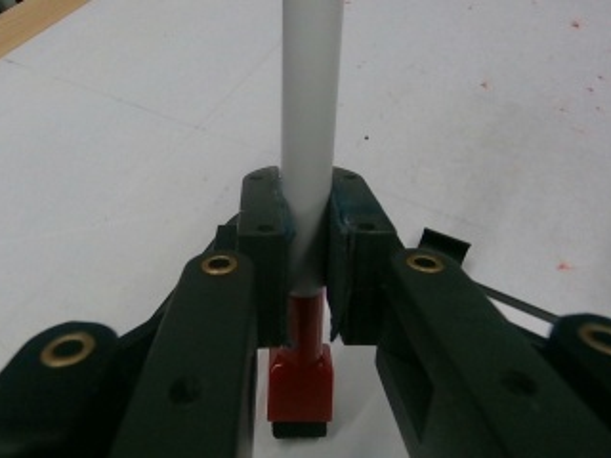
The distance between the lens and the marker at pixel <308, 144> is 0.08 metres.
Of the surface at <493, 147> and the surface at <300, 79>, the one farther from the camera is the surface at <493, 147>.
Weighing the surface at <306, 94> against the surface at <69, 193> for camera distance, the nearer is the surface at <306, 94>.
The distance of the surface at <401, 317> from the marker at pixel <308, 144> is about 0.04 metres.
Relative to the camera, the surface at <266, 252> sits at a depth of 0.08 metres.
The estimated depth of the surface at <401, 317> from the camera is 0.07 metres.
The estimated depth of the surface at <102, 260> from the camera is 0.15 metres.
